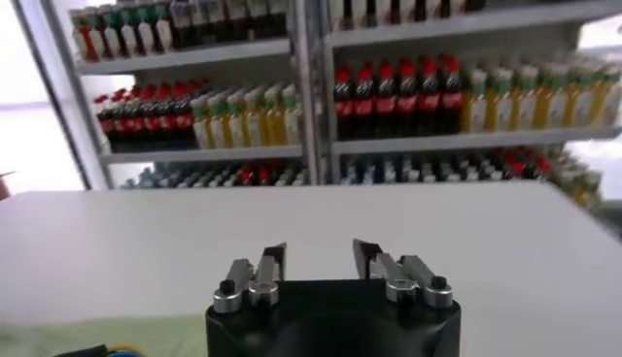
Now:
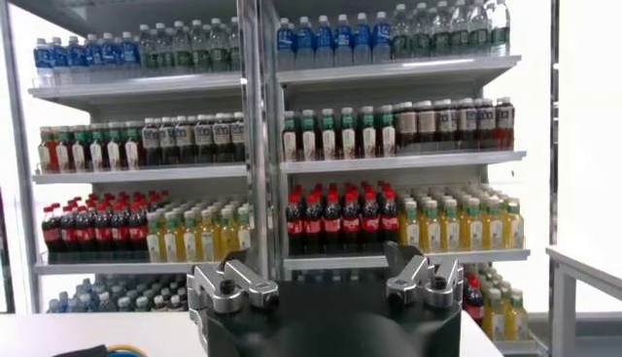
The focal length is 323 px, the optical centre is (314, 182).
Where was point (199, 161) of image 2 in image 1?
[237, 38]
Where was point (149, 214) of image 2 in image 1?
[192, 101]
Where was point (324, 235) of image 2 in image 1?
[375, 116]
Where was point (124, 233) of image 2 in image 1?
[172, 121]
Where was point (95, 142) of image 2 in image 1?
[126, 24]
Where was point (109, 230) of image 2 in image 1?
[157, 119]
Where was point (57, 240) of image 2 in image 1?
[112, 130]
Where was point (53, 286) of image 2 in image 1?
[121, 173]
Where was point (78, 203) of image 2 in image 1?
[124, 94]
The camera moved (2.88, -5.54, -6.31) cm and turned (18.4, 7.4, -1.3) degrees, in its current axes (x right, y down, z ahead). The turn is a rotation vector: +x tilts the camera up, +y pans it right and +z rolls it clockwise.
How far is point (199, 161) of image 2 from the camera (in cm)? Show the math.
Match in image 1: (237, 38)
Lens distortion: small
Without the rotation = (237, 38) rotated by (-18.4, -7.4, 1.3) degrees = (202, 145)
Parallax in y = 145 − 161 = -16 px
Pixels from centre = 145 − 182 = -37 px
Depth = (focal length × move down − pixels from centre × move ahead) ÷ parallax = (323 × (-5.54) − (-37) × (-6.31)) ÷ (-16) = (-1789.42 − 233.47) ÷ (-16) = -2022.89 ÷ (-16) = 126.4 cm
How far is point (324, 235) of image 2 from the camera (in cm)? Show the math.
Match in image 1: (375, 116)
Lens distortion: small
Without the rotation = (375, 116) rotated by (-18.4, -7.4, 1.3) degrees = (332, 222)
Parallax in y = 222 − 235 = -13 px
Pixels from centre = 222 − 182 = 40 px
Depth = (focal length × move down − pixels from centre × move ahead) ÷ parallax = (323 × (-5.54) − 40 × (-6.31)) ÷ (-13) = (-1789.42 − (-252.4)) ÷ (-13) = -1537.02 ÷ (-13) = 118.2 cm
